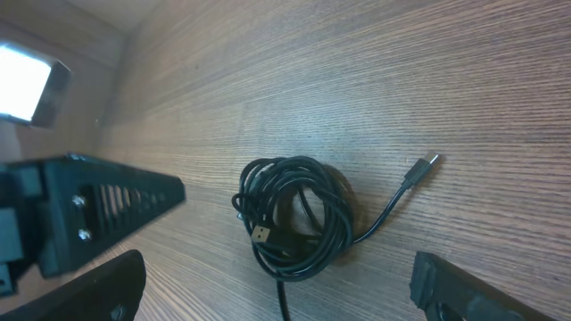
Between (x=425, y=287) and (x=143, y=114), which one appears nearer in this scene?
(x=425, y=287)

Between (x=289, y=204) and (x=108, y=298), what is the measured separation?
18.3 centimetres

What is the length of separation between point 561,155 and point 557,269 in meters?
0.054

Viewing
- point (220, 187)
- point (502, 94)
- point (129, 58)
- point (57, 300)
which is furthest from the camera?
point (129, 58)

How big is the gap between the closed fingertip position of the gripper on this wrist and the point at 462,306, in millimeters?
51

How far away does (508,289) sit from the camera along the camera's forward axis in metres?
0.142

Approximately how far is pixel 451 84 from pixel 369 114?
5.6 cm

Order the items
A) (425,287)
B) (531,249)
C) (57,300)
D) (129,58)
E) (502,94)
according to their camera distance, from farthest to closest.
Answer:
(129,58) > (502,94) > (531,249) > (425,287) > (57,300)

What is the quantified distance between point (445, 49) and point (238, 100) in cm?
22.2

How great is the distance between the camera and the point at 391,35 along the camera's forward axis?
8.65 inches

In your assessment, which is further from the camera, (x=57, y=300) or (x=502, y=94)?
(x=502, y=94)

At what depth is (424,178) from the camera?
0.180 meters

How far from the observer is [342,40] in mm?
253

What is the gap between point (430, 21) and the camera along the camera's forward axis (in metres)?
0.201

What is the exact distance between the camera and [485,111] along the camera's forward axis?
0.165 metres

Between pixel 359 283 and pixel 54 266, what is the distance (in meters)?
0.183

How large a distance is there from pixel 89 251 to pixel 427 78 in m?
0.237

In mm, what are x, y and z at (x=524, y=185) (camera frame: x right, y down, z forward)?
(123, 13, 146)

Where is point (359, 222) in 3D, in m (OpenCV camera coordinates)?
(0.054, 0.044, 0.203)

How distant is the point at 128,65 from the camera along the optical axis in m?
0.718

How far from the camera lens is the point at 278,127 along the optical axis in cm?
28.3

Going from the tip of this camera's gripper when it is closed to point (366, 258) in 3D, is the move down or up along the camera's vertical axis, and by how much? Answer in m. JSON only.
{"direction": "down", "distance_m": 0.031}

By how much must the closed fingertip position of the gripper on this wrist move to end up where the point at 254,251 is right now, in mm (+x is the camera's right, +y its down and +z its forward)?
(-23, 42, 148)

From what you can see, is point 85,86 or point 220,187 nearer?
point 220,187

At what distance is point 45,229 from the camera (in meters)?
0.156

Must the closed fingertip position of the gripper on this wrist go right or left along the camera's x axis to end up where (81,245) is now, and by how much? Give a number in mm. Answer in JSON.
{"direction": "left", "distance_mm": 116}

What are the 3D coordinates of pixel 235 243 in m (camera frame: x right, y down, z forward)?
(-0.048, 0.084, 0.290)
